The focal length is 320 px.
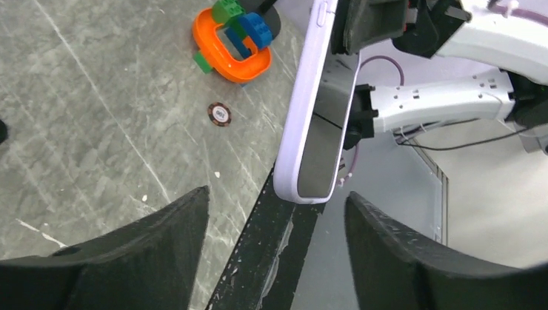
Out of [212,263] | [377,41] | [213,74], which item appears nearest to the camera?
[377,41]

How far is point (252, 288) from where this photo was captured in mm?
430

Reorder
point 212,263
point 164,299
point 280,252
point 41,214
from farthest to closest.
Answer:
point 280,252, point 212,263, point 41,214, point 164,299

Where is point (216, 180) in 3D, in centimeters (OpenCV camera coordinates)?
(-8.0, 3.6, 45.2)

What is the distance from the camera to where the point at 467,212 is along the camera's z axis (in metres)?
1.252

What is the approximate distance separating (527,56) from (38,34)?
558 mm

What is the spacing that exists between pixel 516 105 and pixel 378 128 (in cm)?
18.6

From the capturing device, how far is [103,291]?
0.066m

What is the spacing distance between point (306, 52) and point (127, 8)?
0.413 metres

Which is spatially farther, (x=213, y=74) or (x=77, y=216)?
(x=213, y=74)

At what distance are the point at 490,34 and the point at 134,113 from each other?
1.386 feet

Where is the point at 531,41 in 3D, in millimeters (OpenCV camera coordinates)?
(284, -126, 337)

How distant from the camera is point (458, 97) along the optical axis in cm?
43.9

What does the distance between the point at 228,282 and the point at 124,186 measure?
175mm

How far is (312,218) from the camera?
1.773ft

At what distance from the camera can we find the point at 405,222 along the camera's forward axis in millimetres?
739

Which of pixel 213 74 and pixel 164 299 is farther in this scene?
pixel 213 74

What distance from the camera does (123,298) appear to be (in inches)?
2.91

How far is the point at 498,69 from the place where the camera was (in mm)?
439

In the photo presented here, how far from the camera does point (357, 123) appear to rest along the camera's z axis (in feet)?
1.587

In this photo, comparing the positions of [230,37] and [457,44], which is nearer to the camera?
[457,44]

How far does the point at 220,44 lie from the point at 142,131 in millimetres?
181

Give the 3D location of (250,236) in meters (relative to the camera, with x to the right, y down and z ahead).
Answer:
(-0.033, 0.116, 0.456)
